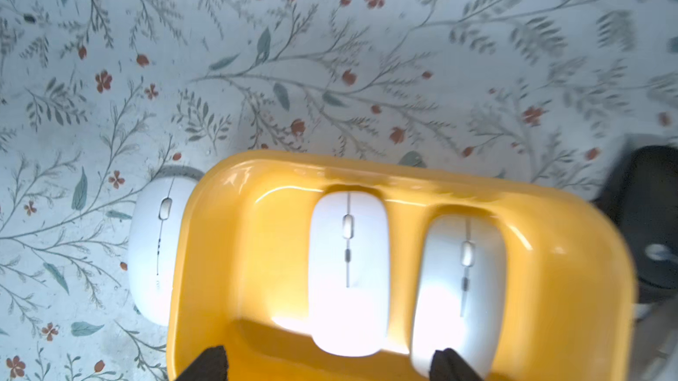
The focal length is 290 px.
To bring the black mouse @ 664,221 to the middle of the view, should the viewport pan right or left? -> right
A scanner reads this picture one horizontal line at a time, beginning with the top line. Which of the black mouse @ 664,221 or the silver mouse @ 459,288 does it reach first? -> the black mouse
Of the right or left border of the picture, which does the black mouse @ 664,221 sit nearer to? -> right
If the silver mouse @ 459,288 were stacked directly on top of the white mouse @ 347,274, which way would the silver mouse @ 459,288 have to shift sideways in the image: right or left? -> left
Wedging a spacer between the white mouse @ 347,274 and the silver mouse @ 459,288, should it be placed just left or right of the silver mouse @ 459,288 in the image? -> left
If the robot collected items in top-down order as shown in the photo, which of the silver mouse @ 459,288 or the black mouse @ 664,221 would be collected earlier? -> the black mouse
